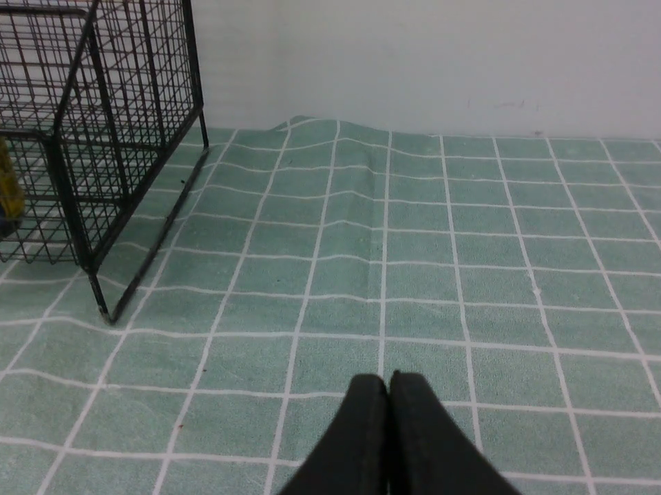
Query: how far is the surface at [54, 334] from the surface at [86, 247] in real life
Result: 57 mm
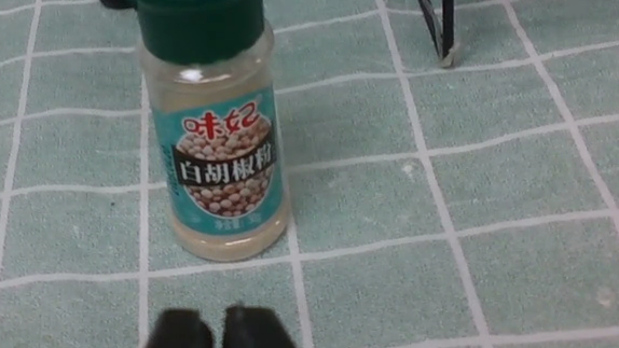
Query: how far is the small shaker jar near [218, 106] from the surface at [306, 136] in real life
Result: 83 mm
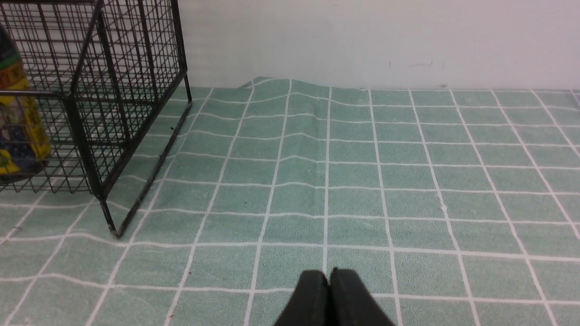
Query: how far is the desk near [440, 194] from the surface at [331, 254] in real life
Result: 116 mm
